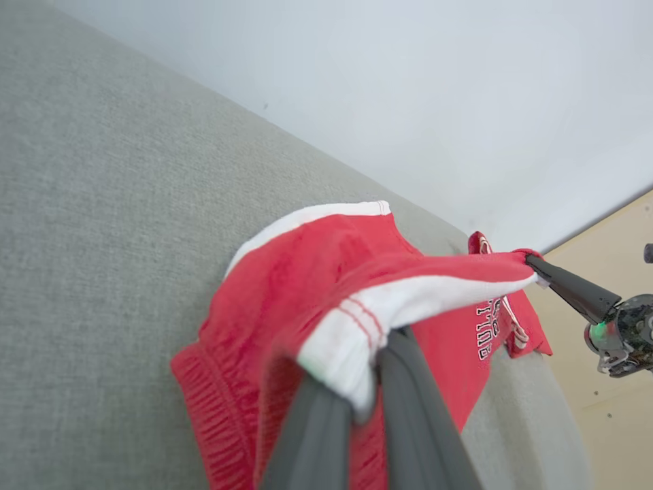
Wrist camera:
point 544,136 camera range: 78.0 centimetres
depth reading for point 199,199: 20.4 centimetres
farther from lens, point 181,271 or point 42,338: Point 181,271
